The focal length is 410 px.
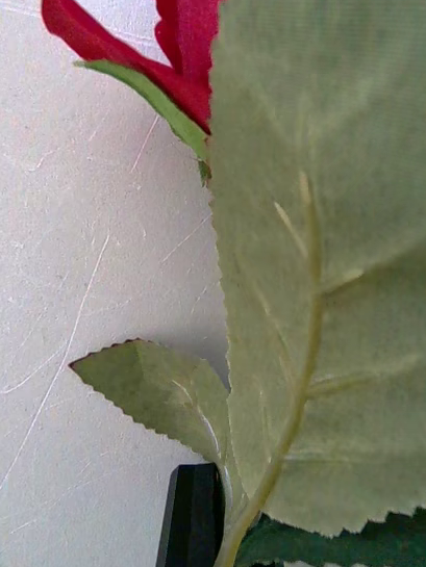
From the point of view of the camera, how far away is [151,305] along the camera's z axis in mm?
100

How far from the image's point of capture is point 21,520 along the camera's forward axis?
0.102m

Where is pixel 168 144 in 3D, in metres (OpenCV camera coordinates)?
(-0.010, -0.033, 0.095)

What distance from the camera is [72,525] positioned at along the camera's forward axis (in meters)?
0.104

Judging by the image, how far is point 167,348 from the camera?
0.099m

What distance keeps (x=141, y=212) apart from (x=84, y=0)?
4.8cm

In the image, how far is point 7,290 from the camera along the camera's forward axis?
94 mm

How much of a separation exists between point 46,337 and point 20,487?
0.038 metres

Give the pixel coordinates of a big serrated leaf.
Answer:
(329,253)

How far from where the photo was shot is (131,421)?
0.336 feet

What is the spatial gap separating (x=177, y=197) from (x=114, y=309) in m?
0.031

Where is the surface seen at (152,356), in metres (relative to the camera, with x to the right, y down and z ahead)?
(-0.014, 0.017, 0.099)

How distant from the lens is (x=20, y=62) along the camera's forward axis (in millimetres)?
88

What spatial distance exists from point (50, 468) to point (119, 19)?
0.352 feet

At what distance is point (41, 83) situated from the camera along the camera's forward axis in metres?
0.089
